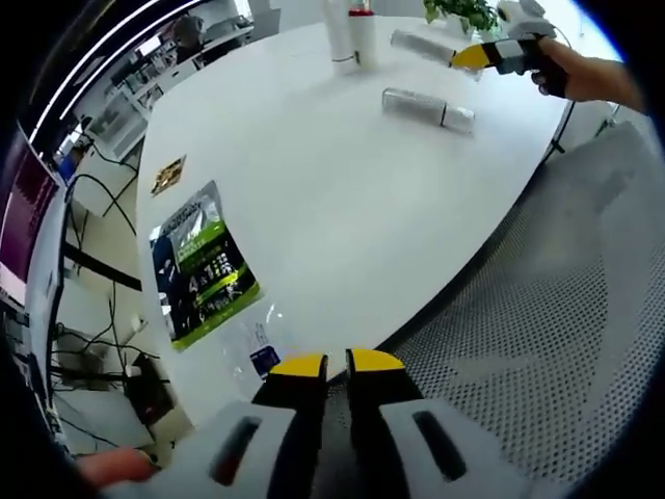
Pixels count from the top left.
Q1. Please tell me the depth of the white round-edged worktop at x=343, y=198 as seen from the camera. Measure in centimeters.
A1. 19.7 cm

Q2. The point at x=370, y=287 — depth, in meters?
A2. 0.165 m

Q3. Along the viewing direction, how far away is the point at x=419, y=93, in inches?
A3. 10.3 in

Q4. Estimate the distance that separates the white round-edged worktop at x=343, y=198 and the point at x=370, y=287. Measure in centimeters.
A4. 8.5 cm

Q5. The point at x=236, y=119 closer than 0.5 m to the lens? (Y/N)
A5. Y

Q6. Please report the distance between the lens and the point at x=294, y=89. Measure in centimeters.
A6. 29.8 cm

